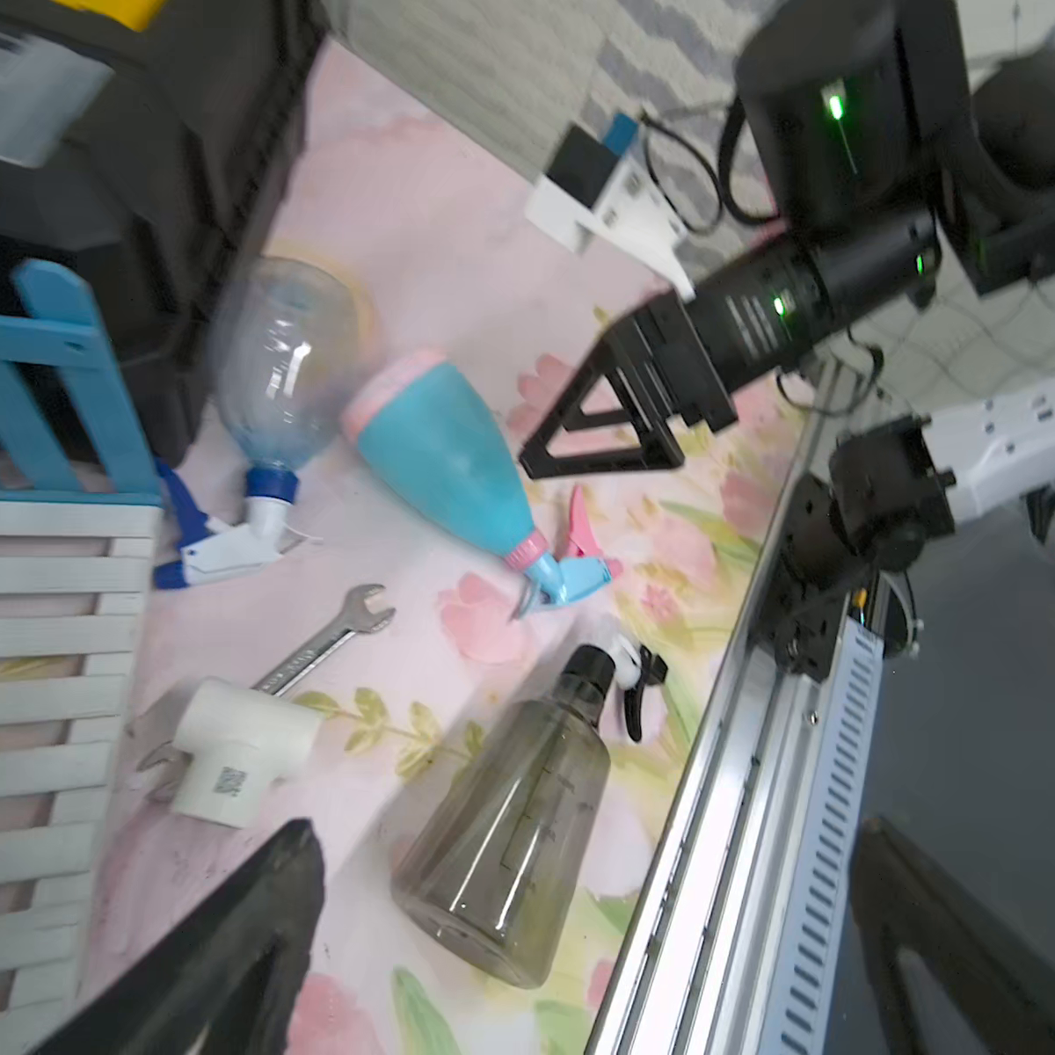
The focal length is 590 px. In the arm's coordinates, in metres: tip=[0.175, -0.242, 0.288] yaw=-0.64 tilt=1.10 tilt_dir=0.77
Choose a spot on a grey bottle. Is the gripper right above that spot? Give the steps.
Grey bottle: at (483, 881)
Going straight down, the gripper lands at: (440, 918)
Gap right in the picture ≈ 0.018 m
Gap up in the picture ≈ 0.013 m
Picture right, in the arm's axes = (cos(yaw), sin(yaw)) = (cos(-0.64), sin(-0.64)) = (0.802, -0.597)
Picture up, in the arm's axes = (-sin(yaw), cos(yaw)) = (0.597, 0.802)
Move = gap right × picture right + gap up × picture up = 0.018 × (0.802, -0.597) + 0.013 × (0.597, 0.802) = (0.022, 0.000) m
New position = tip + move = (0.175, -0.242) + (0.022, 0.000) = (0.197, -0.242) m
Length of the move = √(0.022² + 0.000²) = 0.022 m
Lined up (within 0.02 m)? 0.022 ≥ 0.02, so no
